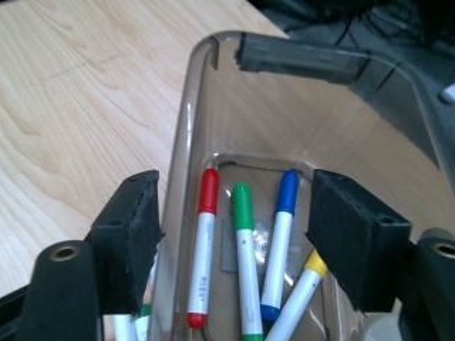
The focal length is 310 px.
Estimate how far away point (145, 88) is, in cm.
35.5
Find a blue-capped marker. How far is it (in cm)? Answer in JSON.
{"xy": [289, 182], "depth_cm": 29.6}
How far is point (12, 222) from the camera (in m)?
0.27
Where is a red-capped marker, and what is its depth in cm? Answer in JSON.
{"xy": [208, 205], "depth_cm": 27.0}
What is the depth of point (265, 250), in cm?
27.2
